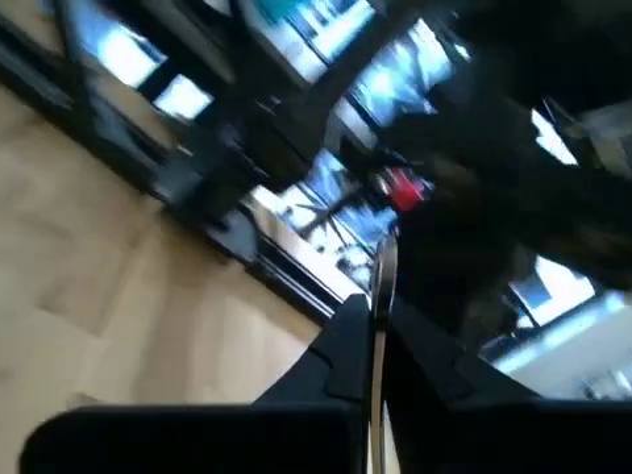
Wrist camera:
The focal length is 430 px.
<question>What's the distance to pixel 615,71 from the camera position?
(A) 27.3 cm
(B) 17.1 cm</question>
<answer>B</answer>
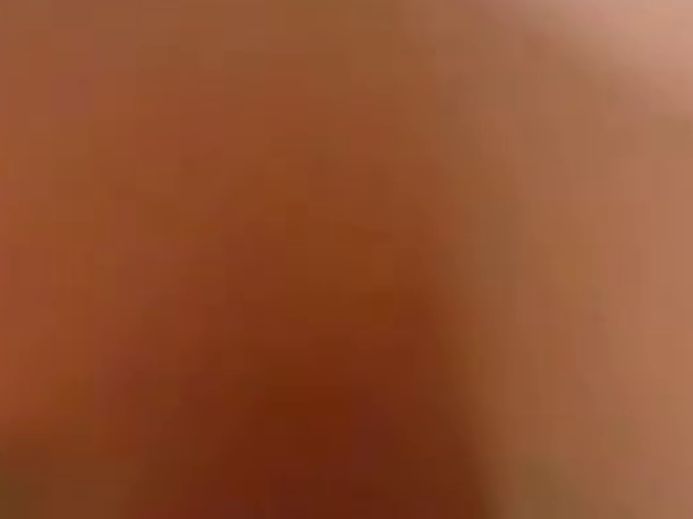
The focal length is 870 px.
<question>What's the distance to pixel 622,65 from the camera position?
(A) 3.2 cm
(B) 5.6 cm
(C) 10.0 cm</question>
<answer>C</answer>
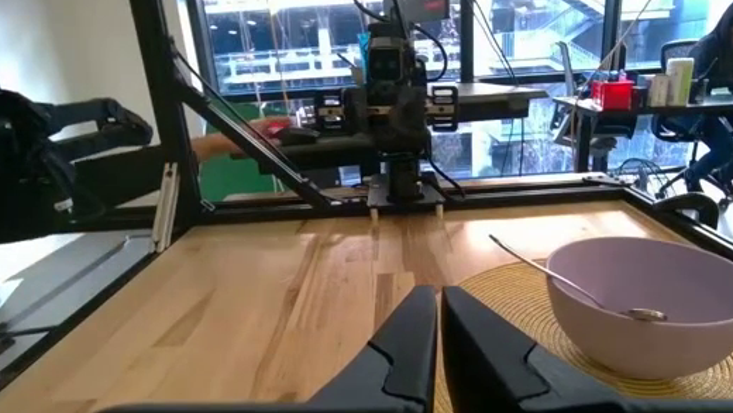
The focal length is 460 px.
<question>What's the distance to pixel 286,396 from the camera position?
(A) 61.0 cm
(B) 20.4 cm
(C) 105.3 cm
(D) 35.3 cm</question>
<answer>D</answer>
